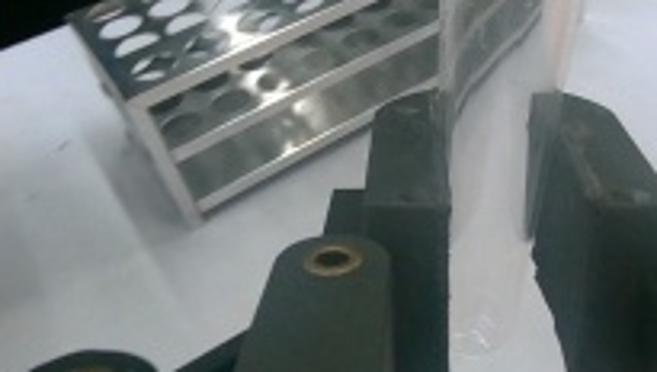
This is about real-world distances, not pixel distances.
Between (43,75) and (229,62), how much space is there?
0.741 feet

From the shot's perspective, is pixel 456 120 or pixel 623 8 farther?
pixel 623 8

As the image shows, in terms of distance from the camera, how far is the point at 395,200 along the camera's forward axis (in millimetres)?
77

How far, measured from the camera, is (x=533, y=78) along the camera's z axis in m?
0.074

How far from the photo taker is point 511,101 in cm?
7.6

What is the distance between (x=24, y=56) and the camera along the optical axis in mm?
503

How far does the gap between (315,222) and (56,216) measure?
13.4 centimetres

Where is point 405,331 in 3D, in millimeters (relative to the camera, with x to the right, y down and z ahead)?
(9, 17, 81)

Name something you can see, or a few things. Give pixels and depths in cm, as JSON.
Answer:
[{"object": "metal rack", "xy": [277, 46], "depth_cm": 30.4}]

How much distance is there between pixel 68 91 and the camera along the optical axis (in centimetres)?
45.2

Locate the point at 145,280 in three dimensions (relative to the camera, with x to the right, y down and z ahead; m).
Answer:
(-0.075, 0.040, 0.312)

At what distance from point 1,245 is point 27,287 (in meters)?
0.038

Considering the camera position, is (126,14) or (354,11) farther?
(126,14)

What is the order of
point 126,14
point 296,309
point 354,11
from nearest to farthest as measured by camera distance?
point 296,309 < point 354,11 < point 126,14

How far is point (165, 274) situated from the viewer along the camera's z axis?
312 millimetres

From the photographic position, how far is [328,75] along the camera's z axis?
1.059ft

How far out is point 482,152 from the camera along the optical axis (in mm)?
83

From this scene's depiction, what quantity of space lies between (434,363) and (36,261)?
0.294 meters
